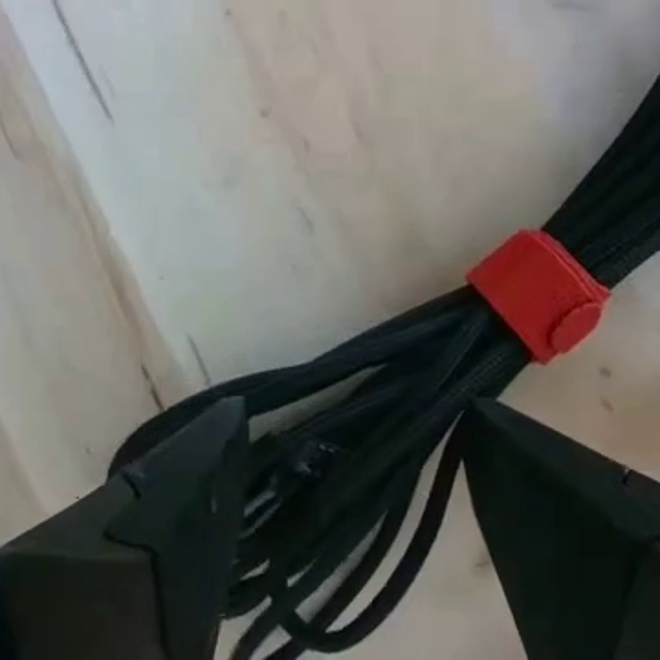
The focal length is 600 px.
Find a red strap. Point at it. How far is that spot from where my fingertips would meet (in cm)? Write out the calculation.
Where the fingertips would meet: at (369, 430), depth ≈ 10.9 cm
Red strap: at (530, 281), depth ≈ 10.7 cm
Ahead = object depth − fingertip depth = 10.7 − 10.9 = -0.2 cm
Right of the fingertips ≈ 2.9 cm
Down from the fingertips ≈ -2.7 cm
Total distance = √(ahead² + right² + down²) = √((-0.2)² + 2.9² + (-2.7)²) = 4.0 cm
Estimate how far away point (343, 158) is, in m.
0.123
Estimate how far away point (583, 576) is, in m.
0.071
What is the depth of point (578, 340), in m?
0.106
